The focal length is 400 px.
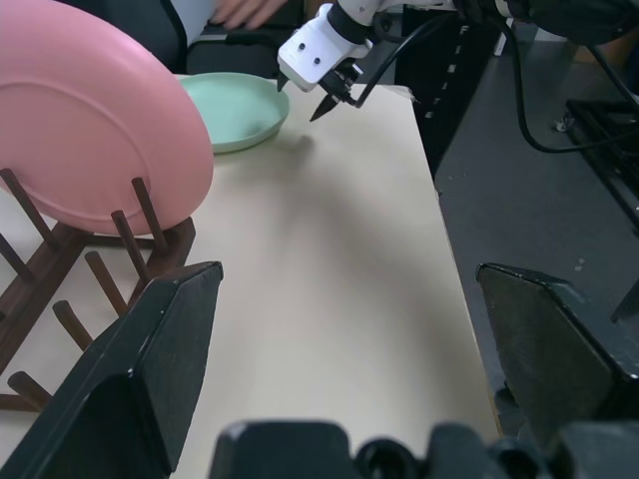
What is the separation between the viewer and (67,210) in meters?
0.293

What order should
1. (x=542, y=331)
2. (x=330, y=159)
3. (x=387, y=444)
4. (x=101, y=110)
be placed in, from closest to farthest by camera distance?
(x=387, y=444), (x=542, y=331), (x=101, y=110), (x=330, y=159)

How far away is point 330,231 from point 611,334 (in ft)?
1.000

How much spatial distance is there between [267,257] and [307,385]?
0.388 ft

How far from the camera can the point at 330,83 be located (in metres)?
0.380

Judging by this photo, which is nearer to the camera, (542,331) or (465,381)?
(542,331)

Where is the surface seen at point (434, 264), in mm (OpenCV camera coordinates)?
(100, 20, 340)

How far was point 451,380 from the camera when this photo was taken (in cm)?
26.7

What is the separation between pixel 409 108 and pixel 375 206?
212 millimetres

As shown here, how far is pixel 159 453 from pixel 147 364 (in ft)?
0.062

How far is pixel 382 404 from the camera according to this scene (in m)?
0.255

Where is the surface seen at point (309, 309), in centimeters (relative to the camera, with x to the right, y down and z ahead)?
(-0.7, 5.3, 30.5)

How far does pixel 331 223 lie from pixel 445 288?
119 millimetres

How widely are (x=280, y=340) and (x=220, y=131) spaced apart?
296 mm

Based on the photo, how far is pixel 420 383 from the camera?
0.265m

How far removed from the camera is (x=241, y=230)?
363mm

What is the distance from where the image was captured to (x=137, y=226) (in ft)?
0.980

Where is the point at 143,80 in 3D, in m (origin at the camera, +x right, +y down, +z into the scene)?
(-0.100, -0.092, 0.225)

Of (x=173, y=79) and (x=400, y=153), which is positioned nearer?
(x=173, y=79)

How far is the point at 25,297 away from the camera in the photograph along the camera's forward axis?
0.281 m

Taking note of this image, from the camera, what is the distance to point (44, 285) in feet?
0.970

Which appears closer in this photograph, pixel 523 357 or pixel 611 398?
pixel 611 398

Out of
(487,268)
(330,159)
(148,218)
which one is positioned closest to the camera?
(487,268)
